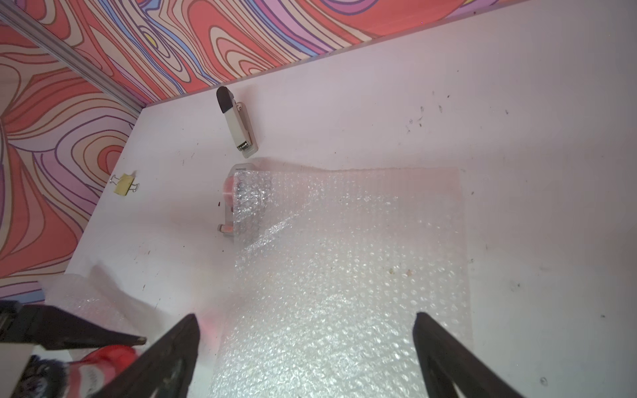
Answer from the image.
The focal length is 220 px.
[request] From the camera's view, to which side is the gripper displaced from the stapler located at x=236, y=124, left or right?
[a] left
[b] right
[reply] b
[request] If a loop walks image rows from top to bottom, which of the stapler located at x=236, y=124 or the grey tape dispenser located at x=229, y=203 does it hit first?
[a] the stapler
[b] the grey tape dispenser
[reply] a
